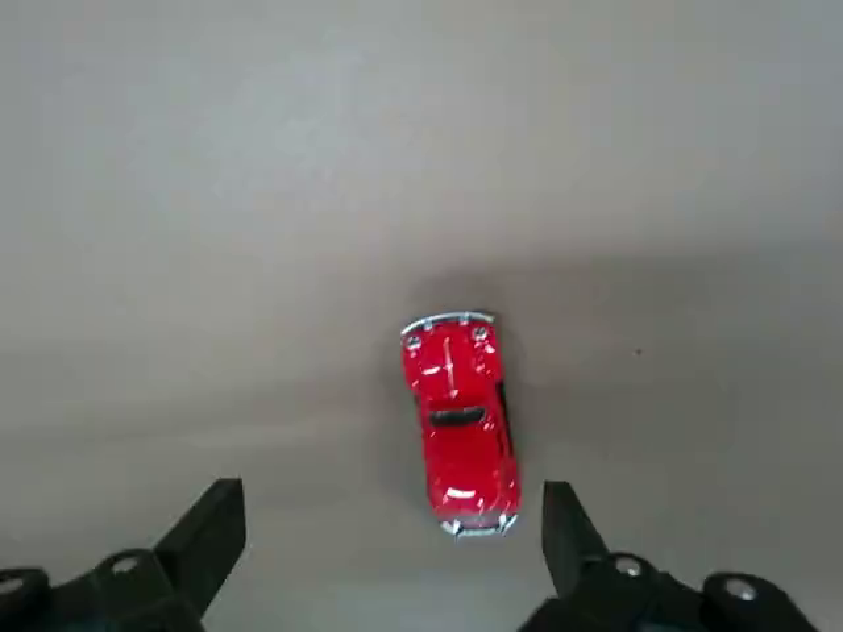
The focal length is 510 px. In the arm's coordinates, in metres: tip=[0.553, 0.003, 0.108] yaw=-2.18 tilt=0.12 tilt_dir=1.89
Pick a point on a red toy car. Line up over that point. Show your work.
Red toy car: at (461, 428)
Going straight down, the gripper lands at: (422, 392)
Error right in the image ≈ 0.019 m
Error up in the image ≈ -0.015 m
Image right, in the arm's axes = (cos(yaw), sin(yaw)) = (cos(-2.18), sin(-2.18)) = (-0.572, -0.820)
Image up, in the arm's axes = (-sin(yaw), cos(yaw)) = (0.820, -0.572)
Move = error right × image right + error up × image up = 0.019 × (-0.572, -0.820) + (-0.015) × (0.820, -0.572) = (-0.023, -0.007) m
Goal = tip + move = (0.553, 0.003) + (-0.023, -0.007) = (0.530, -0.004) m
Distance to move = √((-0.023)² + (-0.007)²) = 0.024 m
Lined up already (within 0.02 m)? 0.024 ≥ 0.02, so no
